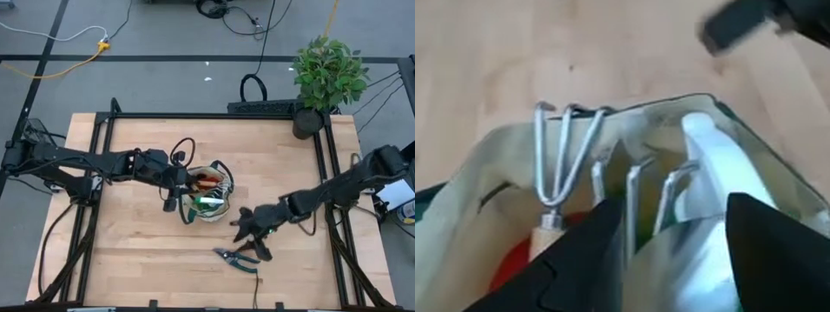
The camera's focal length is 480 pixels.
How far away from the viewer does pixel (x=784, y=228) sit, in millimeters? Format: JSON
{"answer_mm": 85}
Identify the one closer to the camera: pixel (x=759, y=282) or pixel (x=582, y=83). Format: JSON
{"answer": "pixel (x=759, y=282)"}
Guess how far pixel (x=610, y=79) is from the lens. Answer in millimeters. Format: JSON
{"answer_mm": 420}
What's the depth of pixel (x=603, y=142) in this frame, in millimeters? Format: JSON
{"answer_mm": 218}
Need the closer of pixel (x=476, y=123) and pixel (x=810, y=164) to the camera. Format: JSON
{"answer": "pixel (x=810, y=164)"}
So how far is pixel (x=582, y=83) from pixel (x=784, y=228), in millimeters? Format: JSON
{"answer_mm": 348}
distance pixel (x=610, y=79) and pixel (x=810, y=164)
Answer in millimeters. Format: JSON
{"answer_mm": 180}
